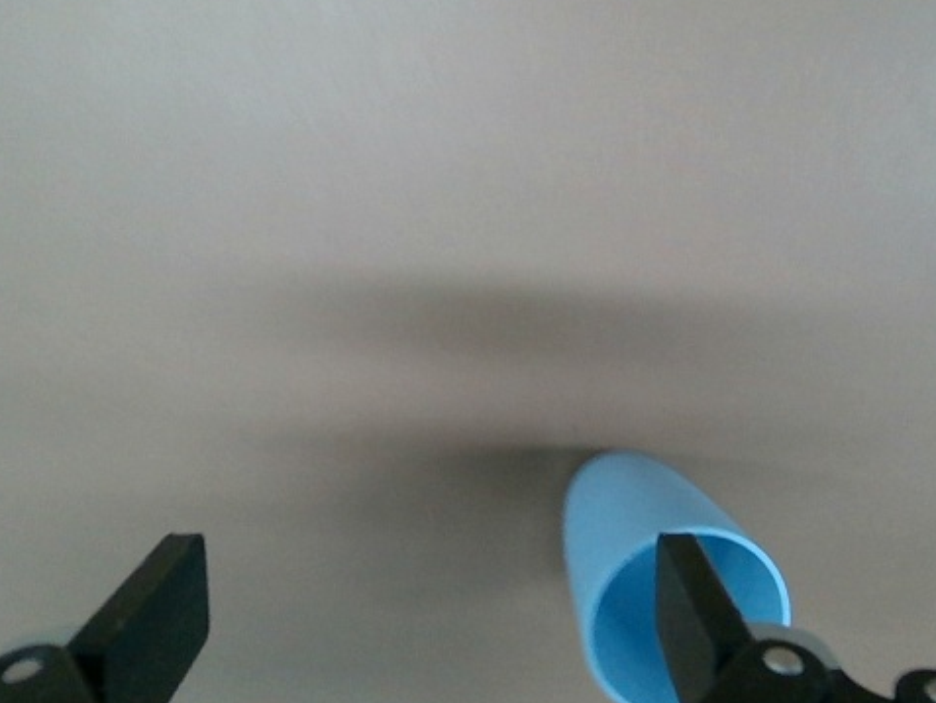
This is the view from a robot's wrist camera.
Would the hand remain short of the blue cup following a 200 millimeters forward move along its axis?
No

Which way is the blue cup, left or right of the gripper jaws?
Right

